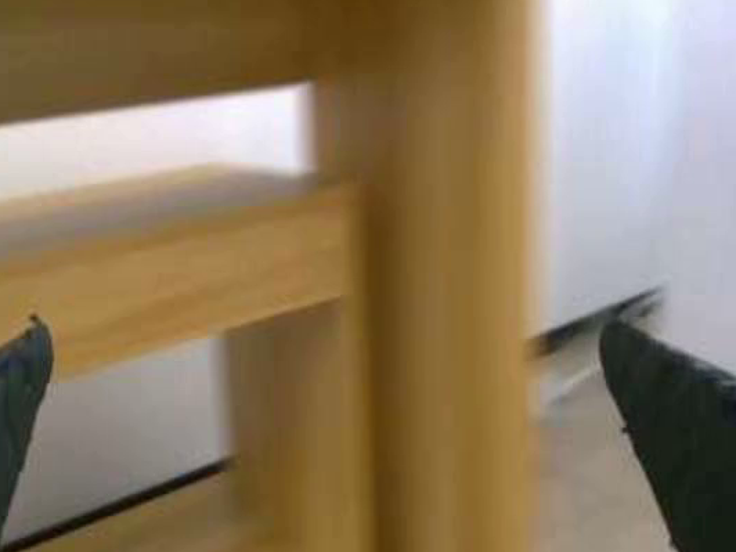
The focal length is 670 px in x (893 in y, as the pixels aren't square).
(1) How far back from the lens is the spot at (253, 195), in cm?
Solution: Somewhere near 68.0 cm.
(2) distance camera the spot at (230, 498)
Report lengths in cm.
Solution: 99.8 cm or so.
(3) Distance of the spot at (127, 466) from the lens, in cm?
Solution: The spot at (127, 466) sits about 105.8 cm away.
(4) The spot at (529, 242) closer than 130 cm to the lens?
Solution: yes
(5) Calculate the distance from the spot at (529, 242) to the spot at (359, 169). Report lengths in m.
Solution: Around 0.235 m.
